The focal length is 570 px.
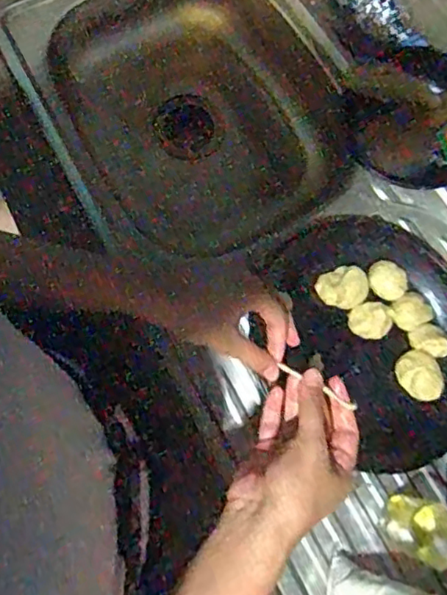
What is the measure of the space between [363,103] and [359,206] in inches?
5.50

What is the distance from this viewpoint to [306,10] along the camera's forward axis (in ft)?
2.477

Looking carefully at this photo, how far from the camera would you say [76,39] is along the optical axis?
2.426 feet

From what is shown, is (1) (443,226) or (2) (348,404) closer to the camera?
(2) (348,404)

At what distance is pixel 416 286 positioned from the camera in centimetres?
69.5

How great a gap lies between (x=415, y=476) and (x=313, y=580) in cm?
14.7

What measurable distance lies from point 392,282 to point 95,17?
20.93 inches

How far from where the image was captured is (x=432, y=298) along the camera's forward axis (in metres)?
0.695

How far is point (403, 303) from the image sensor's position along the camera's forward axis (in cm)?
68.8

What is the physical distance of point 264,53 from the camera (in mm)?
776

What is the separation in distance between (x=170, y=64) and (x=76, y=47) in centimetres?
14.1

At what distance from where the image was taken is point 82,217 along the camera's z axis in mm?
744

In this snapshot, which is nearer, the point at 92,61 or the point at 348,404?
the point at 348,404

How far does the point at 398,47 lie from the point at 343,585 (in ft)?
1.950

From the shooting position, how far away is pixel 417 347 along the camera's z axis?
0.684 metres

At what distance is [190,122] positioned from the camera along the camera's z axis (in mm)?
787

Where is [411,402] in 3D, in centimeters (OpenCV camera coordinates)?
(19.3, 9.6, 68.7)

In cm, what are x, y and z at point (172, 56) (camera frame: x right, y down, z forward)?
(-7.3, -36.0, 78.3)

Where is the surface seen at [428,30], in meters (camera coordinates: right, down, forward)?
(0.260, -0.341, 0.693)

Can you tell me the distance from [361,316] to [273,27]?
0.419m
